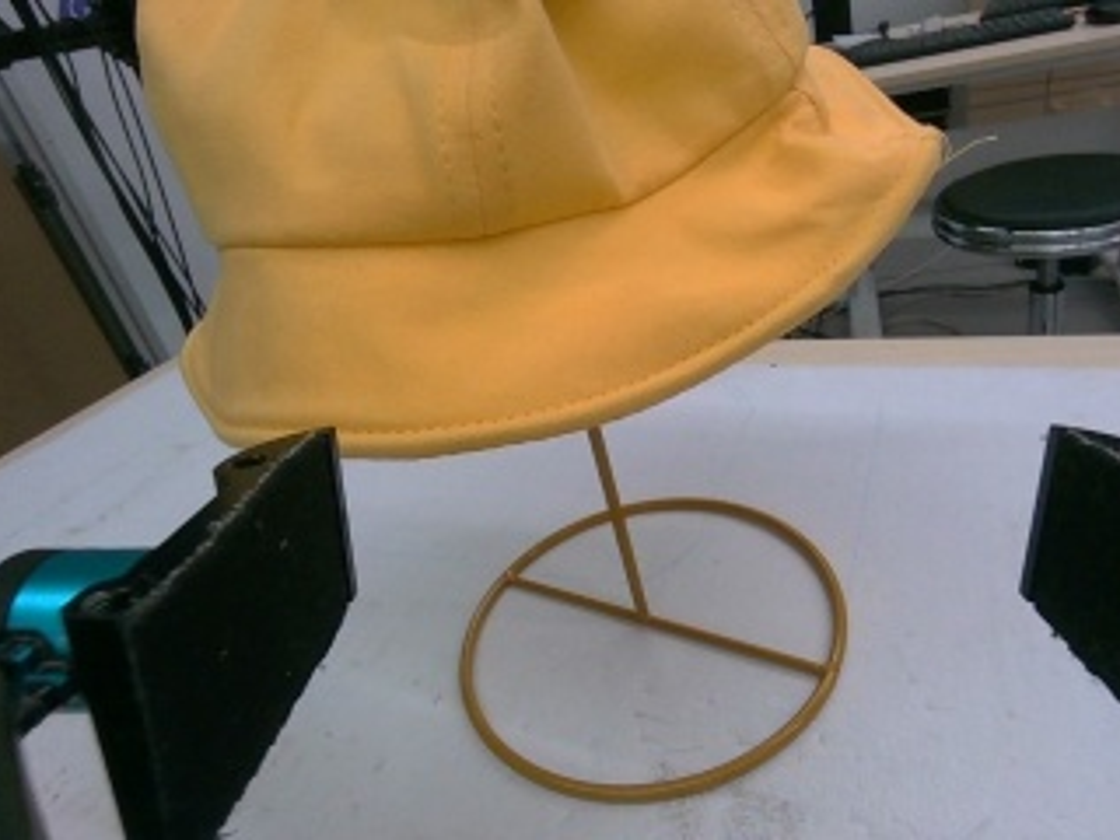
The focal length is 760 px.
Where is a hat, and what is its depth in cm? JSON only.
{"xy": [530, 194], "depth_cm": 15.8}
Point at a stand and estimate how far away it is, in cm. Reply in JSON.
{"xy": [652, 645], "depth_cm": 30.5}
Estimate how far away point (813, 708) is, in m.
0.261
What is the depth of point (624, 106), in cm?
16.6
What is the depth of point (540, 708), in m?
0.290
